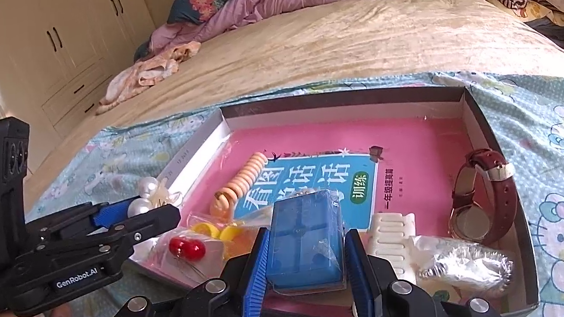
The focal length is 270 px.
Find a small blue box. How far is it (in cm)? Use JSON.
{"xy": [306, 254], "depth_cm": 10.6}
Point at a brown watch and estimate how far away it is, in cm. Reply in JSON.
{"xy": [469, 221], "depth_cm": 15.4}
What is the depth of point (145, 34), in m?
2.12
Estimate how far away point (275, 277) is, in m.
0.11
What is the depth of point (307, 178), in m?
0.23
